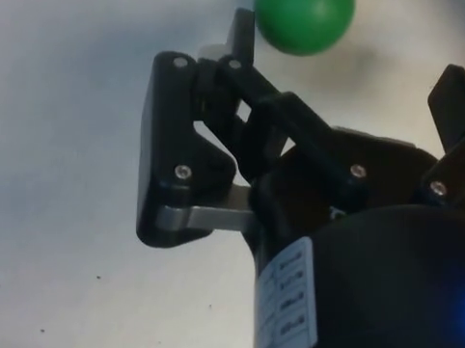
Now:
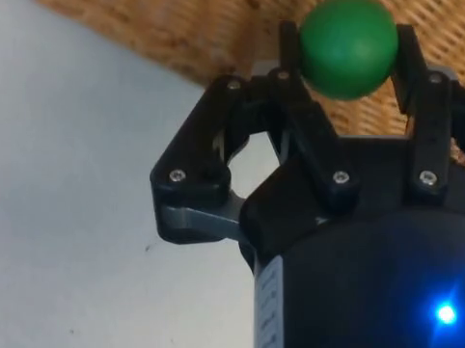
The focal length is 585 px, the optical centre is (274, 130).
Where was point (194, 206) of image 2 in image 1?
moved
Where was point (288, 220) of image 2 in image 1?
moved
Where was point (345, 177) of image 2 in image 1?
moved
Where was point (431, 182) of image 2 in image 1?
moved
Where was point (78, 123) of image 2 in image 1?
[219, 13]
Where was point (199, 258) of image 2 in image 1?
hidden
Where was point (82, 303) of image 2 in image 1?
[125, 245]
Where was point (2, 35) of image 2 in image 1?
out of view
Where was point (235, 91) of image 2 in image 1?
moved
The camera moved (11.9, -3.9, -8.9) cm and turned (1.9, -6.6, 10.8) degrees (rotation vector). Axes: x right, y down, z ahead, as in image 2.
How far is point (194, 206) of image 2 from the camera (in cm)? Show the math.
Match in image 1: it moved, so can't triangulate
Depth: about 14.8 cm
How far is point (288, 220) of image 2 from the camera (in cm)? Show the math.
Match in image 1: it moved, so can't triangulate
Depth: about 13.2 cm
